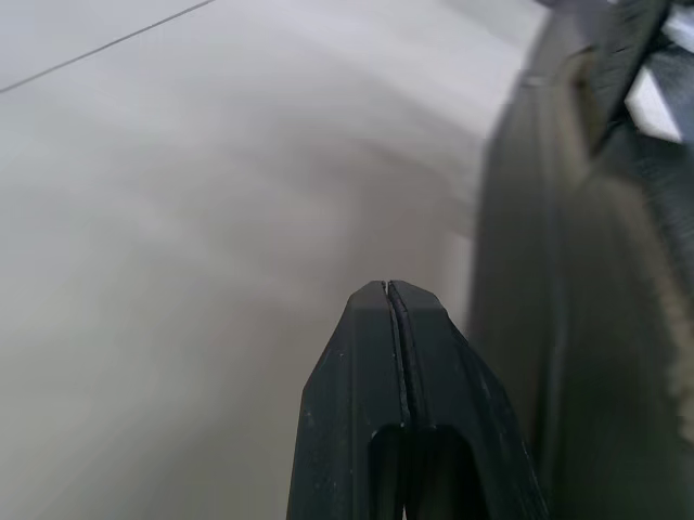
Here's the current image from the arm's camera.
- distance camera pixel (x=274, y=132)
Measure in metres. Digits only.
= 0.193
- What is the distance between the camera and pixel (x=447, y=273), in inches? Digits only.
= 6.8
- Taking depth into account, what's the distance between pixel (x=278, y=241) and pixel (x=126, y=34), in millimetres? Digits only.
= 138
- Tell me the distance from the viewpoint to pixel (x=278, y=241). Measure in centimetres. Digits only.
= 15.6
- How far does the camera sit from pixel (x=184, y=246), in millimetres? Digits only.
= 141
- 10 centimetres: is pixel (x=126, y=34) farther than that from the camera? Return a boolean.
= true
